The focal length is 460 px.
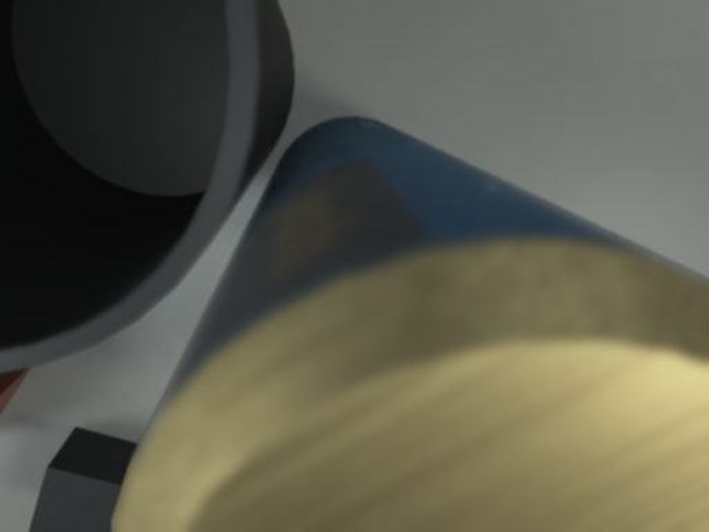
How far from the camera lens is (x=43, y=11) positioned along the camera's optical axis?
126 mm

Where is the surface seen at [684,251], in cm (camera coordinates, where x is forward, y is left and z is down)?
(17.4, -12.5, -0.6)

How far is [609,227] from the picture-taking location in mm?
168

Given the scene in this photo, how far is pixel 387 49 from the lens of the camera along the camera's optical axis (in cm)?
14.0

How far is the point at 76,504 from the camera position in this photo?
16.7cm

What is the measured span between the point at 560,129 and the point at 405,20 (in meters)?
0.06

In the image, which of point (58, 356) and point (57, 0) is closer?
point (58, 356)

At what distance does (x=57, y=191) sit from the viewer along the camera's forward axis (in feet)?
0.39

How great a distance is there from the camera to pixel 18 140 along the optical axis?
122 millimetres

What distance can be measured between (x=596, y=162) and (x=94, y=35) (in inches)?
6.38

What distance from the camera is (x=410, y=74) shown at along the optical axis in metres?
0.14

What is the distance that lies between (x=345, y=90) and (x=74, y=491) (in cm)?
16.9

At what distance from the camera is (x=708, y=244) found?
0.569ft

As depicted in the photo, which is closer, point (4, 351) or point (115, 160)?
point (4, 351)

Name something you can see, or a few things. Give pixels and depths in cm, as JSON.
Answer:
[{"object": "block", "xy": [83, 484], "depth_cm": 16.4}, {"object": "can", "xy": [429, 363], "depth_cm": 2.3}, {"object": "mug", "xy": [123, 154], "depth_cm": 14.1}]

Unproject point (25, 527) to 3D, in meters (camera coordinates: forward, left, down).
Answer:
(0.195, 0.140, 0.111)

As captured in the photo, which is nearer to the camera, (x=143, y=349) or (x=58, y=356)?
(x=58, y=356)
